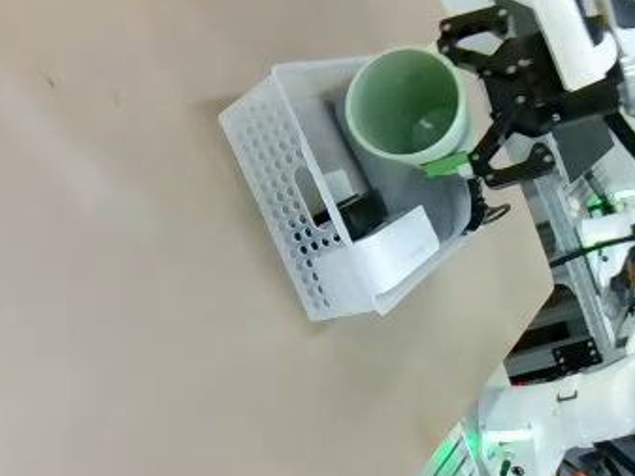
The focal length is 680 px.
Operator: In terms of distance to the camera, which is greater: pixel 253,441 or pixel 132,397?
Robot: Pixel 253,441
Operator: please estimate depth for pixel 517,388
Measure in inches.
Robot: 42.1 inches
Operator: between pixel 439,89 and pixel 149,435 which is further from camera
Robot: Pixel 439,89
